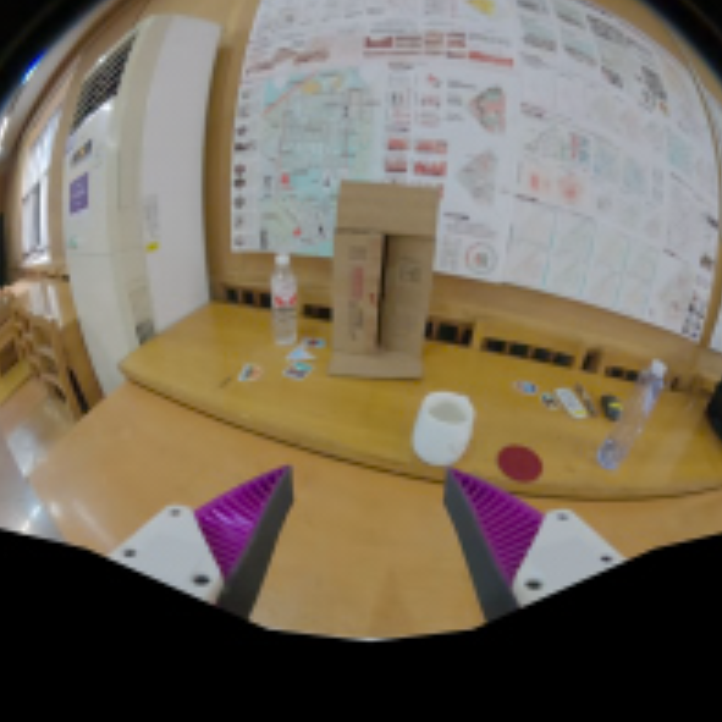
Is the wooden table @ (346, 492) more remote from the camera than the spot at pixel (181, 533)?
Yes.
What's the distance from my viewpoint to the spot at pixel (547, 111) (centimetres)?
That's 50.7 cm.
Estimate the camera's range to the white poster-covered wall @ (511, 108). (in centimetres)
The depth is 53.9 cm.
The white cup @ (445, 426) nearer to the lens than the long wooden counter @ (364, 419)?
Yes.
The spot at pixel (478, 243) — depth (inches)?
Maybe 29.4 in.
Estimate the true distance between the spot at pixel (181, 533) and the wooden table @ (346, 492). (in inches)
About 17.8 in apart.
